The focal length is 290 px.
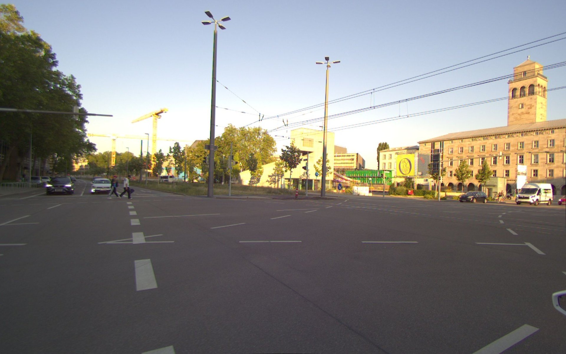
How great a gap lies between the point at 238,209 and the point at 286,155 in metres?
21.7

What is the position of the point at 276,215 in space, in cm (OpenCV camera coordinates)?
(-36, 141, 1168)

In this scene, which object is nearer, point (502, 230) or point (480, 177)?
point (502, 230)

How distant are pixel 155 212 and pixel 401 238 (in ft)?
30.4

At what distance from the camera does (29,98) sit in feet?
91.4

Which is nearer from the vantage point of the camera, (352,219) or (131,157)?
(352,219)

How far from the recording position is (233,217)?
10776 millimetres

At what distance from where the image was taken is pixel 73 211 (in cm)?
1165

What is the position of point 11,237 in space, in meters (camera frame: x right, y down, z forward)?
(-6.19, 1.27, 6.56)

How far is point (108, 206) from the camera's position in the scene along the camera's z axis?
13.7m

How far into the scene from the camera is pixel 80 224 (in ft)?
28.2

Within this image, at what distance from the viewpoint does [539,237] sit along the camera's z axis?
8131 millimetres

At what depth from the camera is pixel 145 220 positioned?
9.54m

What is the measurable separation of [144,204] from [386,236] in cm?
1228

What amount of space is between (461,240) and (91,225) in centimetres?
1019

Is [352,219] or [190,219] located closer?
[190,219]

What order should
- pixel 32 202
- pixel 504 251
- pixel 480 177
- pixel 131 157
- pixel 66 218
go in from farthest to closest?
1. pixel 131 157
2. pixel 480 177
3. pixel 32 202
4. pixel 66 218
5. pixel 504 251

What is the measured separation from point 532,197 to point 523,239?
35848mm

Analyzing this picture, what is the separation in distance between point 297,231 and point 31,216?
9293mm

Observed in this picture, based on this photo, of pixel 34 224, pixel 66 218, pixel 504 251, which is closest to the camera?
pixel 504 251

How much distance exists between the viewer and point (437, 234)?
833 cm

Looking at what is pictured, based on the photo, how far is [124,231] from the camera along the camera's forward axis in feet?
25.0

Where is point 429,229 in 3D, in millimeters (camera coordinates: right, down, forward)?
(4620, 1532, 9280)
